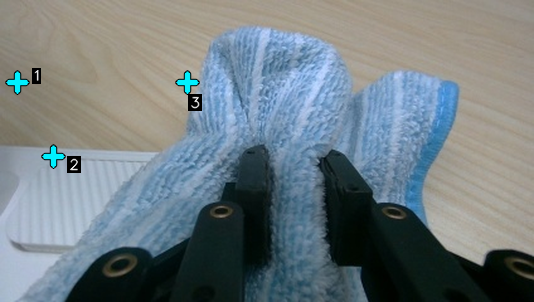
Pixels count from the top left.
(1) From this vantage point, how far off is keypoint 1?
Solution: 17.8 cm
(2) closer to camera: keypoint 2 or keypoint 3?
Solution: keypoint 2
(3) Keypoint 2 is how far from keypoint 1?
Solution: 7.5 cm
